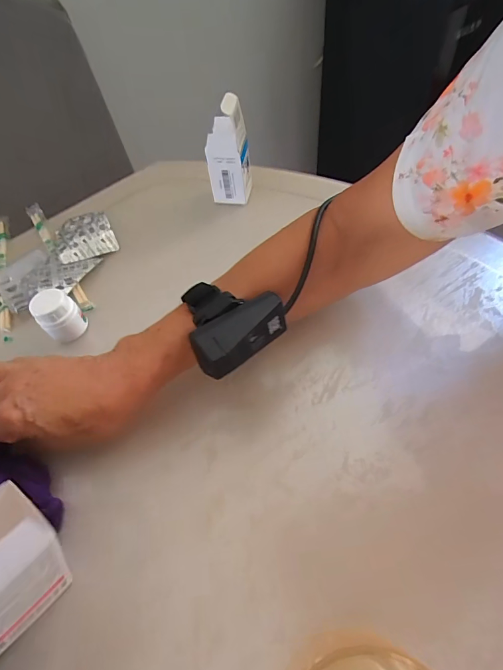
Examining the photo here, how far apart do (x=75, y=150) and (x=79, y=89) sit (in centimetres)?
12.2

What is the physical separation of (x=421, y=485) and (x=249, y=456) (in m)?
0.124

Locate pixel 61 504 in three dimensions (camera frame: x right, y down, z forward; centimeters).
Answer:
(-13.8, 12.3, 26.8)

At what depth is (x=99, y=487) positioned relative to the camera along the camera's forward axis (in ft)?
0.898

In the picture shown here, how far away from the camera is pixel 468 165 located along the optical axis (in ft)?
0.703

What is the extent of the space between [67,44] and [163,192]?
253 millimetres

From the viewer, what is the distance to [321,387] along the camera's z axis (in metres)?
0.311

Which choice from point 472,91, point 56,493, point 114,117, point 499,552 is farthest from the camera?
point 114,117

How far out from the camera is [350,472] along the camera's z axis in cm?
27.0

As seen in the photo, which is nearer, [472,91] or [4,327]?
[472,91]

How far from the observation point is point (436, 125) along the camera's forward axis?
224 millimetres

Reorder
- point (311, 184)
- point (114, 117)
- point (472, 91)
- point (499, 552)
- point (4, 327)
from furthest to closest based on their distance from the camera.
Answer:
1. point (114, 117)
2. point (311, 184)
3. point (4, 327)
4. point (499, 552)
5. point (472, 91)

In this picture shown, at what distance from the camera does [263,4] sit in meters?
0.701

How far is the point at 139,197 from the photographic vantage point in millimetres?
501

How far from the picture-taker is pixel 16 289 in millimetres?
401

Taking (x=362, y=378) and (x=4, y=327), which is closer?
(x=362, y=378)

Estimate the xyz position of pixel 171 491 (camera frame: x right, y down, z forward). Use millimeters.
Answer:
(-58, 114, 269)

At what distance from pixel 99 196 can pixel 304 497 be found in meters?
0.449

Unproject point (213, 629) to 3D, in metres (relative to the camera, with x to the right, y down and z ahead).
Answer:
(-0.024, 0.183, 0.231)

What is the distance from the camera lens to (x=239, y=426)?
295 mm

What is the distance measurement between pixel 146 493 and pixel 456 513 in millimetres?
216

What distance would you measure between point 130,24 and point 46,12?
19.3cm

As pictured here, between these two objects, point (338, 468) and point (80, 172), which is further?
point (80, 172)
